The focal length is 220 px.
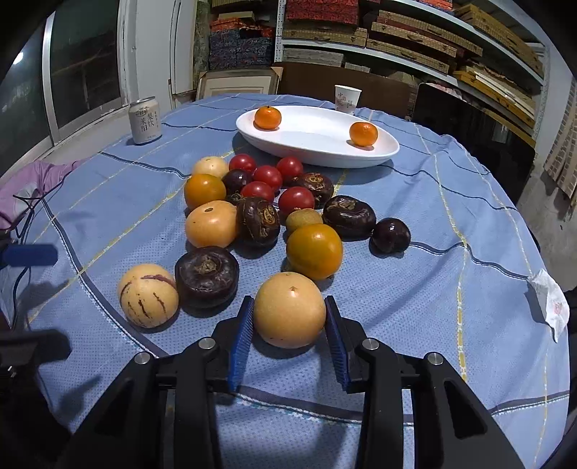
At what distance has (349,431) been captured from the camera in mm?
81

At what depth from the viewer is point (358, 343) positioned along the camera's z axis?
79 mm

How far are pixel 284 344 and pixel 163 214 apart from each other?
0.172 m

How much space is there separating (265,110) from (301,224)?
0.264 meters

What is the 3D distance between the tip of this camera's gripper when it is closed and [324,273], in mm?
31

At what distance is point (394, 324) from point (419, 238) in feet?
0.352

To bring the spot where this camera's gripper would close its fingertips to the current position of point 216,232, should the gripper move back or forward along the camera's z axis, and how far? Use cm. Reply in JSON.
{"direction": "forward", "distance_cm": 2.0}

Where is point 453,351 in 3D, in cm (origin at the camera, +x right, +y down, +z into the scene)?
(11.6, 7.4, 11.2)

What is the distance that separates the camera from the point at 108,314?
4.46 inches

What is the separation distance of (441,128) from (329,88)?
28.85 inches

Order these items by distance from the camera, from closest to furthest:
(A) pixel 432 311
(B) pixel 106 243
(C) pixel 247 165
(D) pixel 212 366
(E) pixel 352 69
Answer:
(D) pixel 212 366 < (A) pixel 432 311 < (B) pixel 106 243 < (C) pixel 247 165 < (E) pixel 352 69

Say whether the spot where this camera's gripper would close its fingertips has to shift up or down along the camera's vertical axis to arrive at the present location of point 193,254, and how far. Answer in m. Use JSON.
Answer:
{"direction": "up", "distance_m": 0.031}

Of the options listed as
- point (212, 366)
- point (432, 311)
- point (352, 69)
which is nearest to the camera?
point (212, 366)

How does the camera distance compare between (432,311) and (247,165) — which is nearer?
(432,311)

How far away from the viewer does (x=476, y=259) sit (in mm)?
176

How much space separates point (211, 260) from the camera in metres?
0.135

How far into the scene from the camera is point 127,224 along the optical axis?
0.180m

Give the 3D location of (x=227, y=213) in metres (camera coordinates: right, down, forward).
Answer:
(-0.045, -0.024, 0.157)

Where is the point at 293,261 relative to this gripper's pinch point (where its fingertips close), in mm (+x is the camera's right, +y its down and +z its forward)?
(1, -27, 17)

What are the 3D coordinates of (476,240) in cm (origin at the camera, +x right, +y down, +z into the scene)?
(22.0, -0.7, 19.4)

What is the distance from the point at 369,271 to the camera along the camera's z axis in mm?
164

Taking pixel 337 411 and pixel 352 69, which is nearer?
pixel 337 411

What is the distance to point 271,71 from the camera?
1118 millimetres

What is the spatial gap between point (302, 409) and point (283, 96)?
0.800 meters

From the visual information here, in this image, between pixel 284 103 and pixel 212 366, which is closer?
pixel 212 366

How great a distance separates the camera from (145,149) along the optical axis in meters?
0.315

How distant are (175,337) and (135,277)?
0.043 meters
